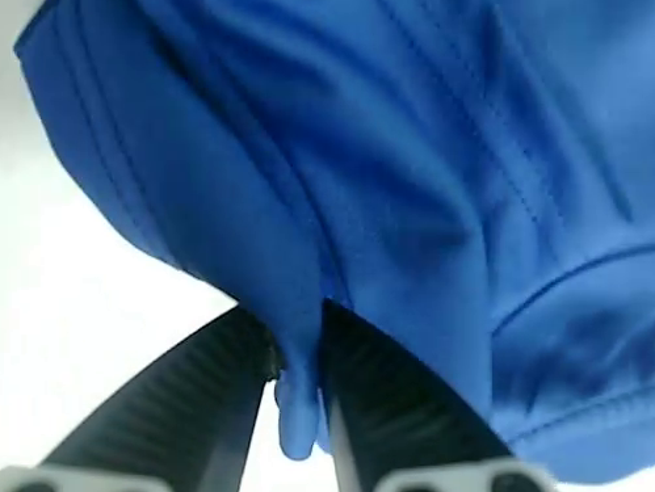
Measured in 3D, the distance from pixel [43, 41] to pixel [141, 206] is 0.041 metres.
The 3D distance between pixel [28, 480] and pixel [515, 91] comes to 0.118 metres.
Of pixel [343, 62] and pixel [305, 490], the one nearer the lens is pixel [343, 62].
The camera sees pixel [141, 206] at a depth of 0.135 metres.
Measured from the camera, pixel [201, 148] is 0.127 metres away.
The distance from the camera to pixel [43, 41] comes out to 0.127 metres.
